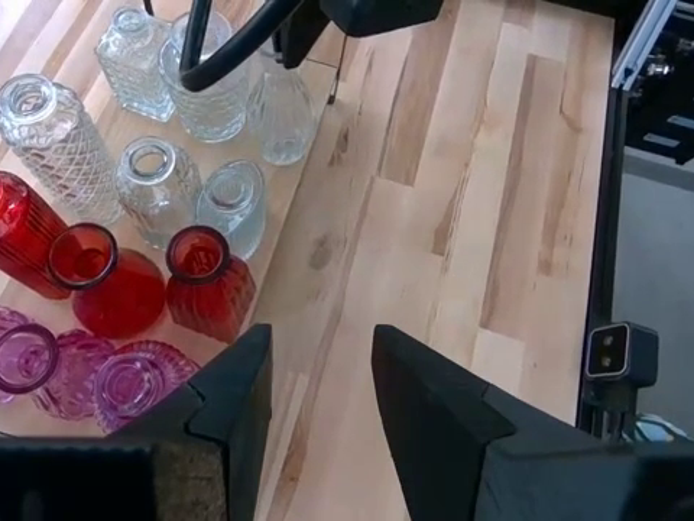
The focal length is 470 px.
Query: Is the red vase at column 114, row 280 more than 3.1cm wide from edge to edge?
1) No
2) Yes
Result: 2
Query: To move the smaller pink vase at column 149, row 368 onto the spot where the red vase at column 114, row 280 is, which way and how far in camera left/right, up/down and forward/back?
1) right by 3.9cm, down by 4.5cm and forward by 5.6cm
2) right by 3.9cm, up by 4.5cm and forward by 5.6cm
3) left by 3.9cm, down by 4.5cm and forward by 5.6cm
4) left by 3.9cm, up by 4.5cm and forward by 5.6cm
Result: 4
